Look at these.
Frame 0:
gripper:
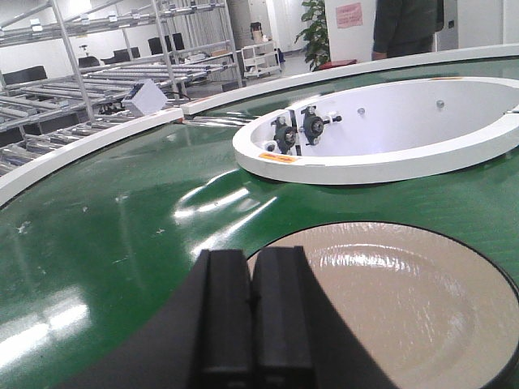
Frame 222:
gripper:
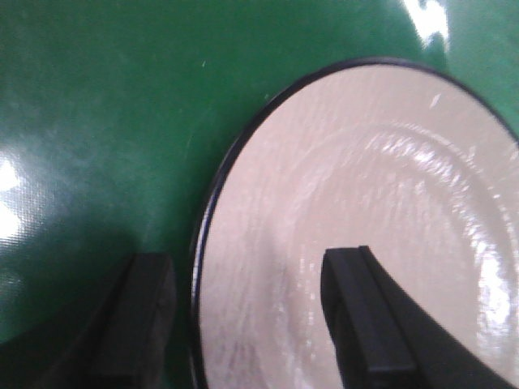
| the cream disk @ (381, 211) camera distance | 8 in |
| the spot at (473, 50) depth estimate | 11 in |
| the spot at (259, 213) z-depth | 7 in |
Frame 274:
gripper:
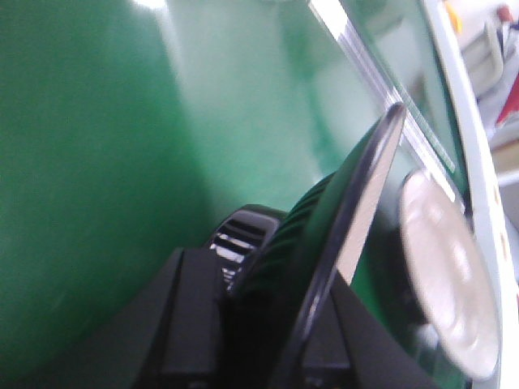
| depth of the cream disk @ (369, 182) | 4 in |
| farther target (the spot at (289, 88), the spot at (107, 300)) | the spot at (289, 88) |
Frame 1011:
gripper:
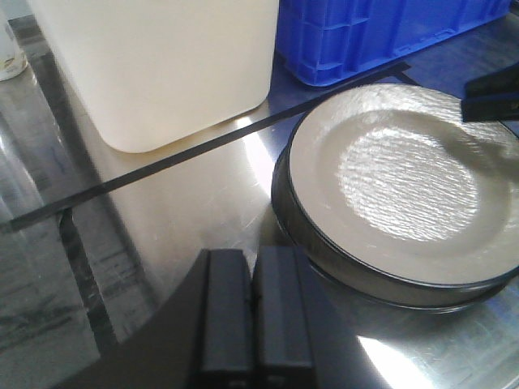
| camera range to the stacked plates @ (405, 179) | 15 in |
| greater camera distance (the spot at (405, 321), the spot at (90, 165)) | the spot at (90, 165) |
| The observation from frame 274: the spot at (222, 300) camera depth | 4 in |
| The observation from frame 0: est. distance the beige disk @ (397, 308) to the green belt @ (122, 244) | 15 in |
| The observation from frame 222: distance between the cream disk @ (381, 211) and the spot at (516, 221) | 3 in |
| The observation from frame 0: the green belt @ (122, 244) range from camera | 22 in |
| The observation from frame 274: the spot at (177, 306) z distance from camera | 3 in |
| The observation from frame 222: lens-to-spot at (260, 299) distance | 7 in |
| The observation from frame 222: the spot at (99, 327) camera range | 3 in |
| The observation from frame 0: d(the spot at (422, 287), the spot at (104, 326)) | 12 in |
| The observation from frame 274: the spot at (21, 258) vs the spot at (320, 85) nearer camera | the spot at (21, 258) |
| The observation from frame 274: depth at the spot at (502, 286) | 23 in |
